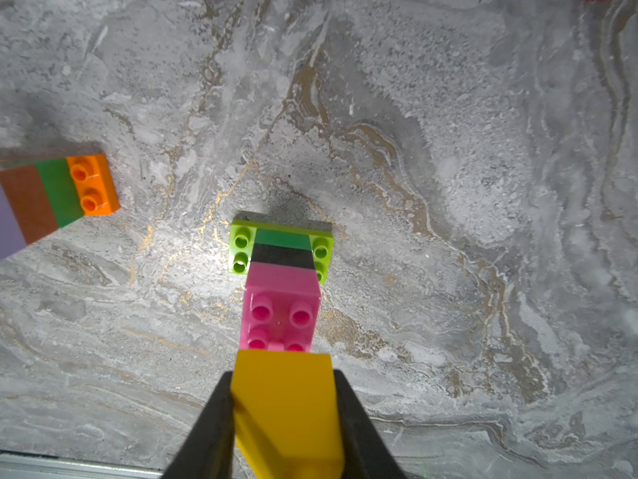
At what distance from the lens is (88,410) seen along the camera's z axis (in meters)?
0.21

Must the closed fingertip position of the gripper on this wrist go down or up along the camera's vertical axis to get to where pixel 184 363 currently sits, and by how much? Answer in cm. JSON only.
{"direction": "down", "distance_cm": 4.3}

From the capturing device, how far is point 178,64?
128mm

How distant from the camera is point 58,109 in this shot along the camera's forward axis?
0.13 m

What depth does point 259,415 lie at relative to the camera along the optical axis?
0.249 ft

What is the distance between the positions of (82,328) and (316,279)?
0.19 meters

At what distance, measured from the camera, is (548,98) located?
0.531 feet

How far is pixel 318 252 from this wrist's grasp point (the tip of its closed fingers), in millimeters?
84

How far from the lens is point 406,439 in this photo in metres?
0.27

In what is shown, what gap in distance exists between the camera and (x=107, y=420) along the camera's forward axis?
216mm

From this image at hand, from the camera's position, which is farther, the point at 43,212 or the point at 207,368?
the point at 207,368

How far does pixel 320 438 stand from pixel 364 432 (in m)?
0.01

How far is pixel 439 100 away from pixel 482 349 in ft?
0.59

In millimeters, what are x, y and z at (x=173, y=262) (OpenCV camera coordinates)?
(-98, 14, 168)

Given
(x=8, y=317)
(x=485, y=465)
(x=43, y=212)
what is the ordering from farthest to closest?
(x=485, y=465), (x=8, y=317), (x=43, y=212)

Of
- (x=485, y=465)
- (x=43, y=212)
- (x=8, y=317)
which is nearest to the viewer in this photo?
(x=43, y=212)

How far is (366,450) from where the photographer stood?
0.210ft

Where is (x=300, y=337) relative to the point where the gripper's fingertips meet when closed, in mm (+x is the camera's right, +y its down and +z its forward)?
(3, -9, 23)

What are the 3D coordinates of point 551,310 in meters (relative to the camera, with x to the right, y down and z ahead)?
(0.169, 0.049, 0.223)

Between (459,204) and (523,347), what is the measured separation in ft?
0.44

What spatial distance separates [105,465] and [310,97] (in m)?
0.35

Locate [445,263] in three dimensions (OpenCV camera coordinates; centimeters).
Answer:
(8.4, 1.5, 19.5)

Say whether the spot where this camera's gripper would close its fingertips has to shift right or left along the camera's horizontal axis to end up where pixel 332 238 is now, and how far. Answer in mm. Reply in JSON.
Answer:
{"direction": "right", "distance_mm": 19}

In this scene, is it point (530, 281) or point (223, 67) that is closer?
point (223, 67)

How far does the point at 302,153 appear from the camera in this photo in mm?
154

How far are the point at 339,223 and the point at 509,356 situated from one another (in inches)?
7.09

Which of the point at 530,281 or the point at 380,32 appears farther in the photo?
the point at 530,281
